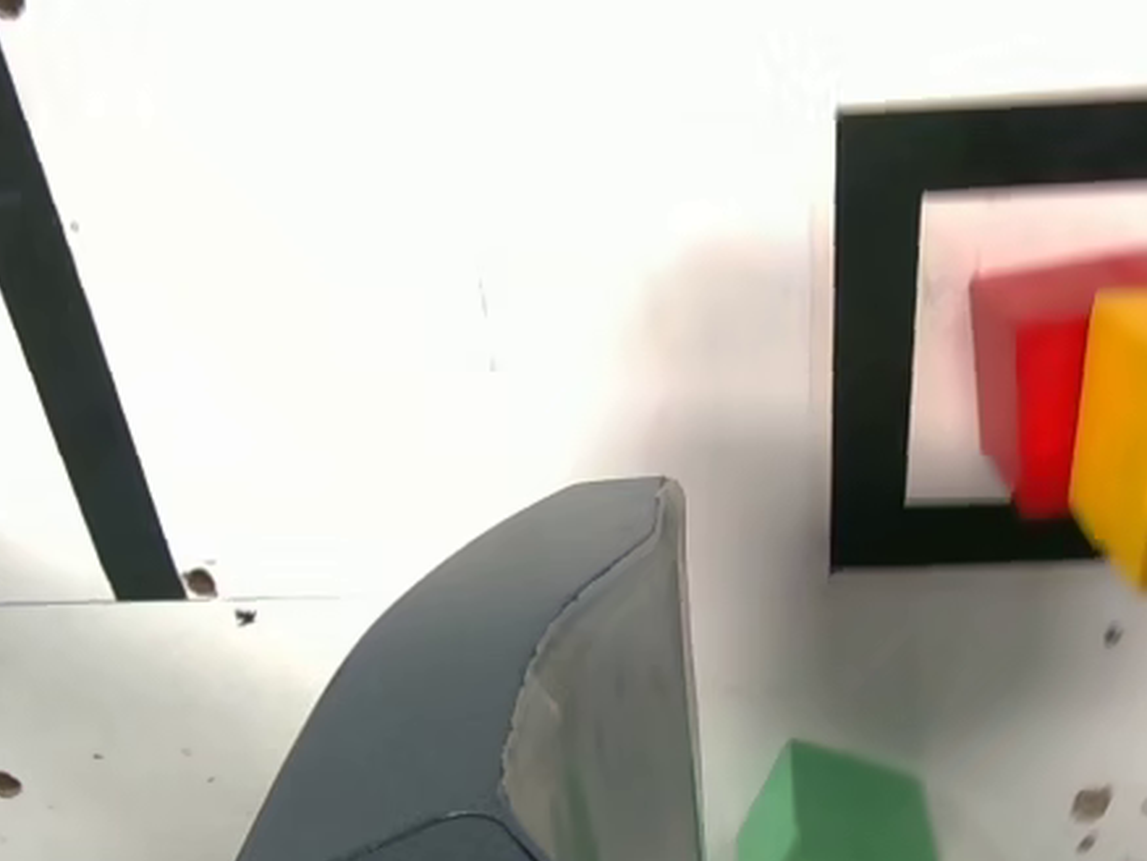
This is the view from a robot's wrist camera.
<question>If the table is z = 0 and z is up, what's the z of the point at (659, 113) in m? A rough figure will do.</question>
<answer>0.00 m</answer>
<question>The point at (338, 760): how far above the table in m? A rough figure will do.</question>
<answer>0.17 m</answer>
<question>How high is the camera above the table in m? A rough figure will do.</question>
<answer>0.23 m</answer>
